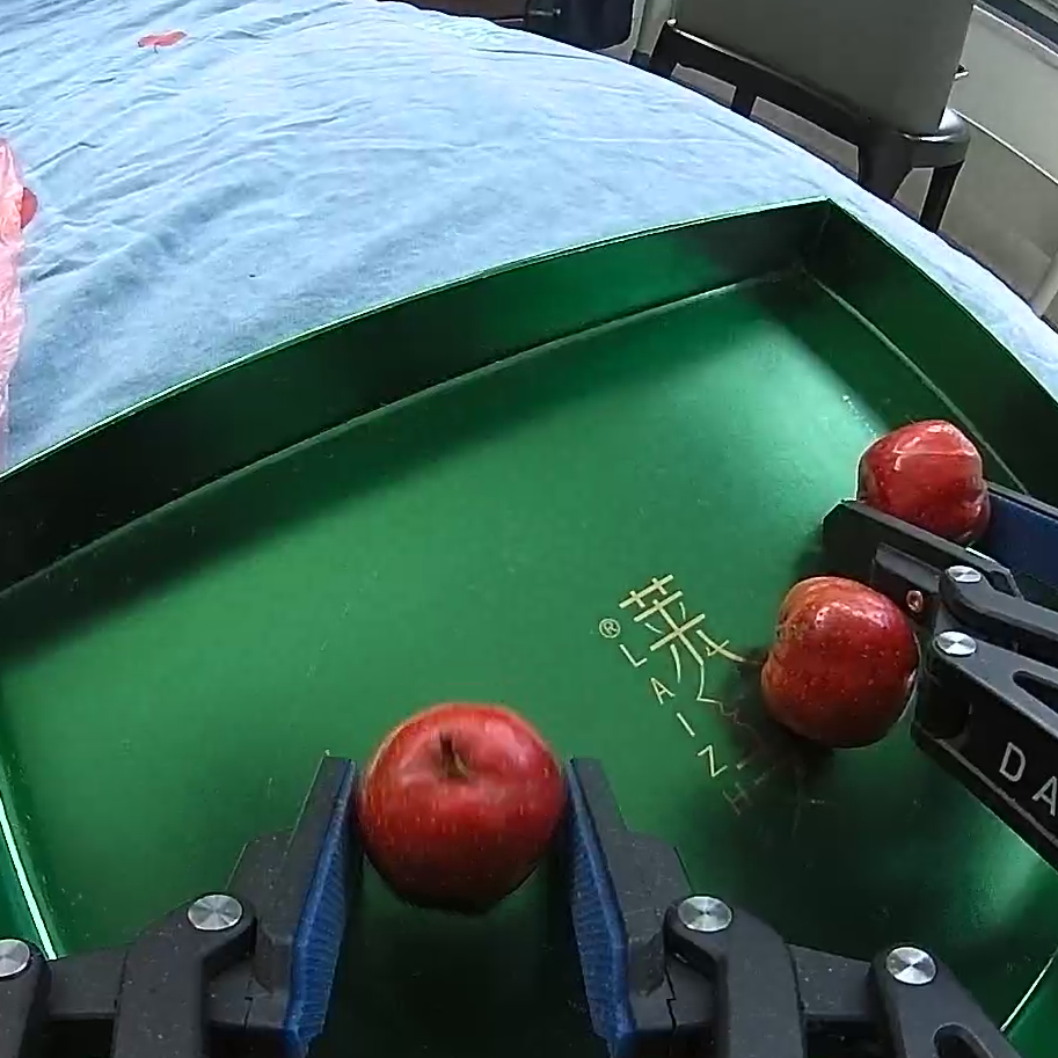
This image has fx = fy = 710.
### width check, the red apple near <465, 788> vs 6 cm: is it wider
no

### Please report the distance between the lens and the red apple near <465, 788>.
9.7 cm

